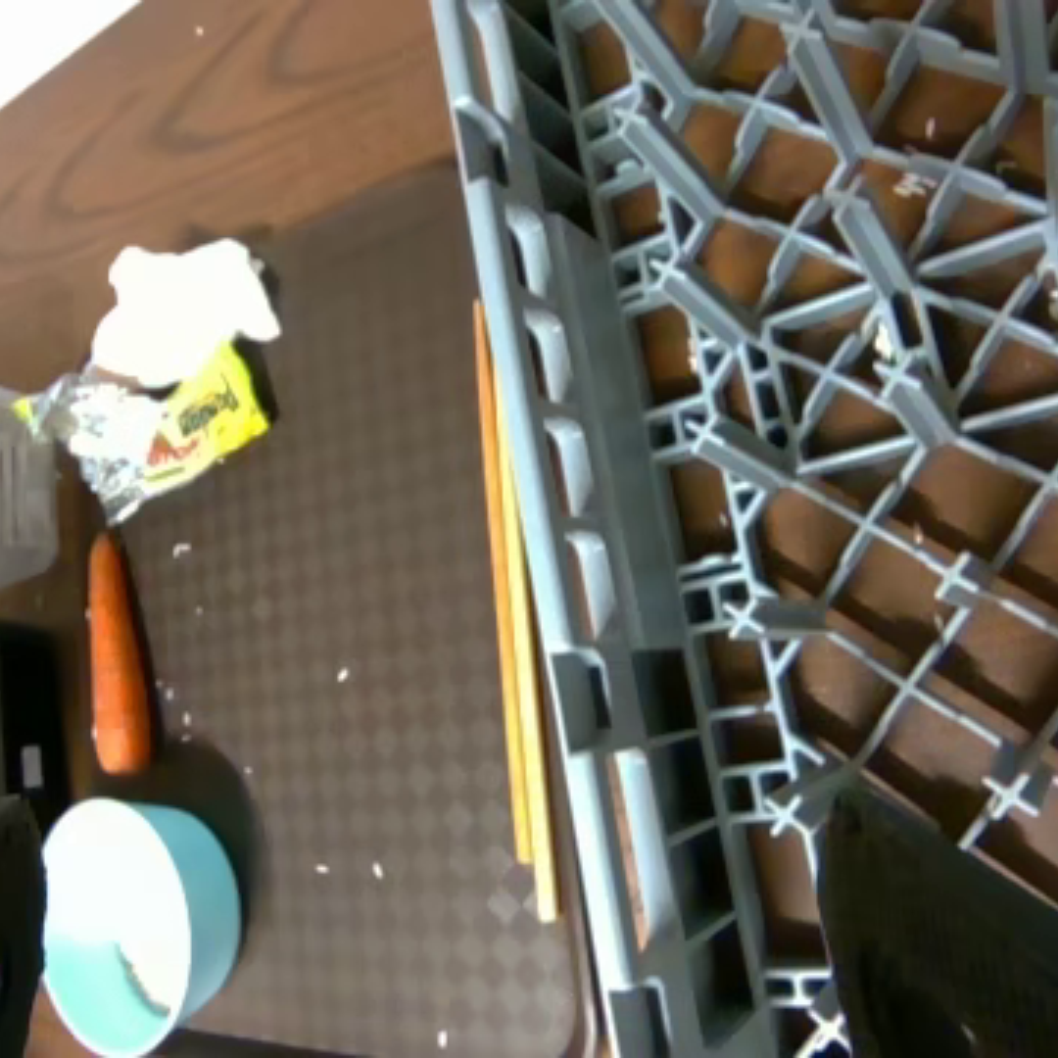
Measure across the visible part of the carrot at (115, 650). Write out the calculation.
True size ≈ 13.6 cm
Endpoints: (107, 532), (125, 773)
Size in the image = √((125 − 107)² + (773 − 532)²) = 242 px
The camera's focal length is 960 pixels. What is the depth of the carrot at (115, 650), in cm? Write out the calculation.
Distance from the camera = focal length × true size ÷ size in the image = 960 × 13.6 ÷ 242 = 54.0 cm
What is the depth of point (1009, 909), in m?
0.070
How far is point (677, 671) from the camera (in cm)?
34.0
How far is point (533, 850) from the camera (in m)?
0.384
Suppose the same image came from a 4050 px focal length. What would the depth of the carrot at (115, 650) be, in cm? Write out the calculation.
Distance from the camera = focal length × true size ÷ size in the image = 4050 × 13.6 ÷ 242 = 227.6 cm
